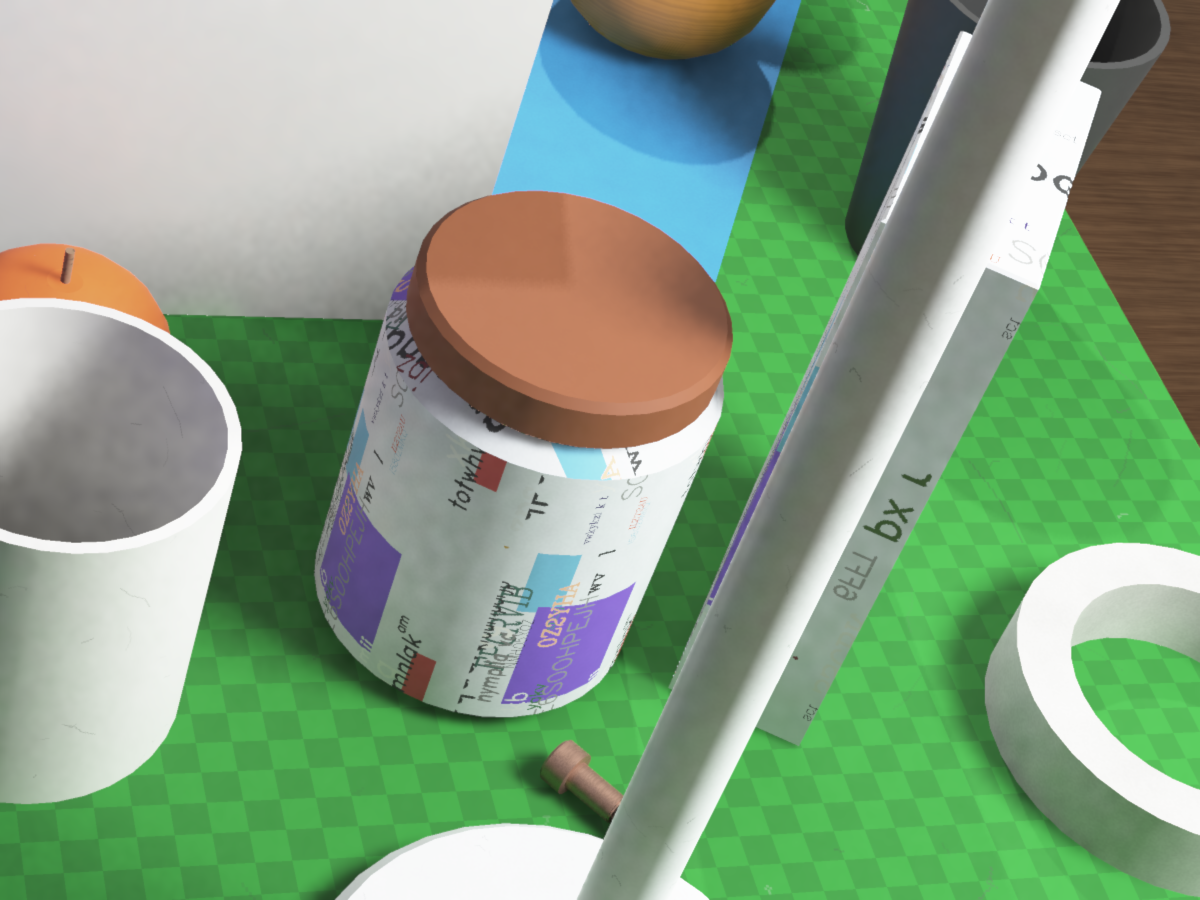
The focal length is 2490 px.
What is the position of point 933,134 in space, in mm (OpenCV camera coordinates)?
(52, -49, 387)

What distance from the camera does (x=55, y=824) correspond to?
0.582 m

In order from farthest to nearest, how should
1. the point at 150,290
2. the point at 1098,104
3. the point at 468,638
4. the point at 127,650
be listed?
the point at 1098,104
the point at 150,290
the point at 468,638
the point at 127,650

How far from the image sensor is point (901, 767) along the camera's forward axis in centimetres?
66.9

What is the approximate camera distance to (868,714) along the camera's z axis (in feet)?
2.229

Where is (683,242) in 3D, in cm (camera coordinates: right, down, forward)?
(2.7, -6.7, 80.5)

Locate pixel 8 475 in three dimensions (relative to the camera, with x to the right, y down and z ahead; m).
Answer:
(-0.146, 0.006, 0.612)

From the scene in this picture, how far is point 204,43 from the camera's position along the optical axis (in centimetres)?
64.9

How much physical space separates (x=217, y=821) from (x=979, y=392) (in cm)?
20.8

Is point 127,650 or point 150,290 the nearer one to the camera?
point 127,650

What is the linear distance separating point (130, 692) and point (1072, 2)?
0.299 m

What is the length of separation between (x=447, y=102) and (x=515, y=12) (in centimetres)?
3.4

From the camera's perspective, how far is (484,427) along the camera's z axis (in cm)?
57.3

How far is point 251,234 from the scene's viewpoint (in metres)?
0.701

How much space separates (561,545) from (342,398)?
141mm

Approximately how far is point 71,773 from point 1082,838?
268 millimetres

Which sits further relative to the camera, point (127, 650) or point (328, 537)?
point (328, 537)

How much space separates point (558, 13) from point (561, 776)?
1.143 ft

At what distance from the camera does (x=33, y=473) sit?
0.614 meters

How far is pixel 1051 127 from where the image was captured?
0.380m

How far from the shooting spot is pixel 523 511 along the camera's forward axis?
582 mm

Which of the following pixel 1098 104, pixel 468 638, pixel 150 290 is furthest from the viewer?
pixel 1098 104
